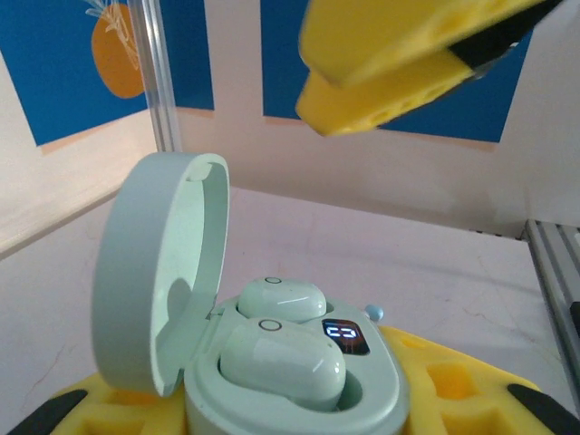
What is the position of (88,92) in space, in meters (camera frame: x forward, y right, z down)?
(0.609, -0.349, -0.212)

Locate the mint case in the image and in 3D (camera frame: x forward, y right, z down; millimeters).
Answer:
(300, 403), at (55, 1, 29)

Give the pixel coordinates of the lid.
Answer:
[158,272]

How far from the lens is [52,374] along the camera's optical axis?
0.346m

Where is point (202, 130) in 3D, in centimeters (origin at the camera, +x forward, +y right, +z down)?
(76.9, -19.1, -18.5)

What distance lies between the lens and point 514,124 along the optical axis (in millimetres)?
546

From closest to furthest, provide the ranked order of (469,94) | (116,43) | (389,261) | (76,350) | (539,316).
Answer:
(76,350) → (539,316) → (389,261) → (469,94) → (116,43)

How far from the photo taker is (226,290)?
0.452 metres

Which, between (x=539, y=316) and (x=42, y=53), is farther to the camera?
(x=42, y=53)

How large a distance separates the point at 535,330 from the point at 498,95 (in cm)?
34.4

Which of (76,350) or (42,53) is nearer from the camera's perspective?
(76,350)

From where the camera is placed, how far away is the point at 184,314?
0.083m

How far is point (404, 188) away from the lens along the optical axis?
66.0 cm

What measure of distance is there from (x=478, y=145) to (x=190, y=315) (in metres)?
0.612

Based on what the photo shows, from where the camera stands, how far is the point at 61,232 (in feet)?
1.852

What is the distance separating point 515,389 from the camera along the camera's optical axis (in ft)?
0.198

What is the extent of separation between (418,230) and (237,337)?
55.5cm

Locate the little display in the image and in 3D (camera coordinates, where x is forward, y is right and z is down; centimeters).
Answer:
(345,334), at (7.5, 1.2, 2.5)

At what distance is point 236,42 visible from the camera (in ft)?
2.134

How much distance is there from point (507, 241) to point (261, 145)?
1.554ft
